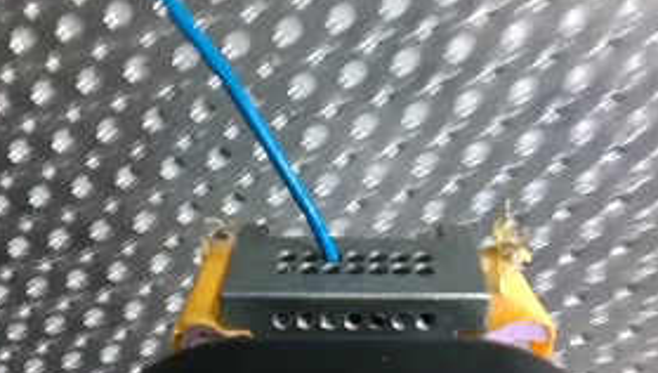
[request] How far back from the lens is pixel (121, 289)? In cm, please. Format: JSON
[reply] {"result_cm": 31.8}
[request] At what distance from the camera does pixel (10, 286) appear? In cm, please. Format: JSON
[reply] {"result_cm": 32.5}
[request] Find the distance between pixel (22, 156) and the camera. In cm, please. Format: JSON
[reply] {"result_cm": 29.8}
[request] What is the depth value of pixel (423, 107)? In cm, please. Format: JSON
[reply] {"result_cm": 26.8}
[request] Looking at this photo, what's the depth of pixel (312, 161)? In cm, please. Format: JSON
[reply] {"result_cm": 28.3}
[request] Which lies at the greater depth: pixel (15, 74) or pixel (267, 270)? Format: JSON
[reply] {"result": "pixel (15, 74)"}
